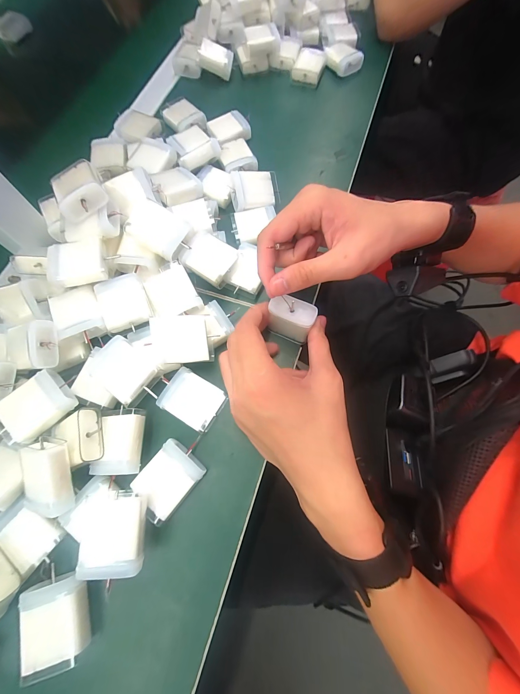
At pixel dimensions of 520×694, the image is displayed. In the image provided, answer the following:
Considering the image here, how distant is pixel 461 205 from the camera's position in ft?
0.774

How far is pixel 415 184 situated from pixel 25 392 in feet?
2.840

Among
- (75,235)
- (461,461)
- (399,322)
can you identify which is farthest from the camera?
(399,322)

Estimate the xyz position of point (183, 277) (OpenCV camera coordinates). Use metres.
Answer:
(-0.072, -0.066, 0.256)

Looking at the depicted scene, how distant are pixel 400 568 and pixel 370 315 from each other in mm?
316

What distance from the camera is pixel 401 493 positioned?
30.0cm

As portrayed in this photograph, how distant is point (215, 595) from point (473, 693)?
0.601ft

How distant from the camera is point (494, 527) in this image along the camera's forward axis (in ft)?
0.812

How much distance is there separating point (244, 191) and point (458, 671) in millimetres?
443

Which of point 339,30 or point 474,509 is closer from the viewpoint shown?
point 474,509

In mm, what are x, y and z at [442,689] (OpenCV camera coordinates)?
(124, 232, 183)

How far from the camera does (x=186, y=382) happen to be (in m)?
0.244

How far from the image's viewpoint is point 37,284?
0.262 meters

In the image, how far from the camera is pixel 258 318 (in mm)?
219

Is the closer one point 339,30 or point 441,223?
point 441,223

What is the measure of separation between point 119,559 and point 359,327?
389 mm

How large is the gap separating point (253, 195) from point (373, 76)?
322mm

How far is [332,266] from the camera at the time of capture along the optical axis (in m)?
0.205

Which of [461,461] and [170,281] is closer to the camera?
[170,281]

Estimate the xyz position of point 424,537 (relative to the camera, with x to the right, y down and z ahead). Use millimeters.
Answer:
(182, 210, 299)

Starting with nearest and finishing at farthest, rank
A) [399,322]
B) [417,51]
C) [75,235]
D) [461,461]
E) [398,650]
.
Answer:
[398,650] → [75,235] → [461,461] → [399,322] → [417,51]

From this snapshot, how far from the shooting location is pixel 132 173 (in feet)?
0.890

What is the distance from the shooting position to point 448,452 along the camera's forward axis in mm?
283
